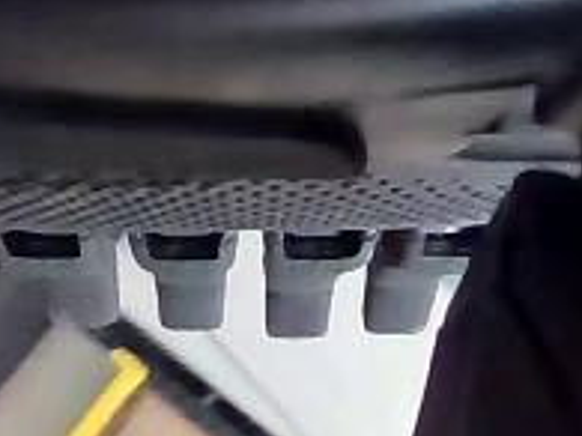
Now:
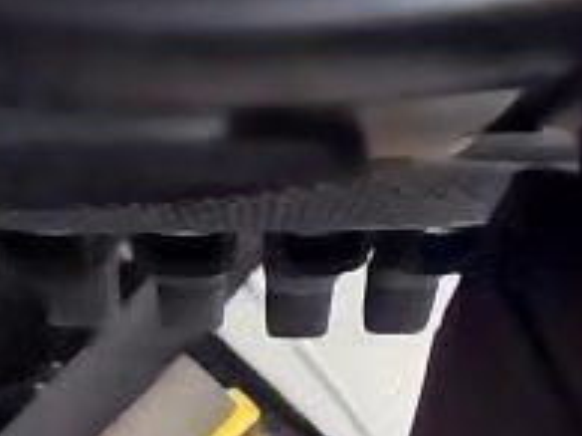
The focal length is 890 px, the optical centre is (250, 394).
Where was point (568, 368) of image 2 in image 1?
on the gripper
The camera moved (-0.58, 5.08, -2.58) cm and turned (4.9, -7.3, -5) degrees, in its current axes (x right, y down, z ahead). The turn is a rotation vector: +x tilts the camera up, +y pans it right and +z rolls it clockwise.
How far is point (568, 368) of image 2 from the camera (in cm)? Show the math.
Match in image 1: it moves with the camera, so can't triangulate
Depth by eye ~ 5.4 cm
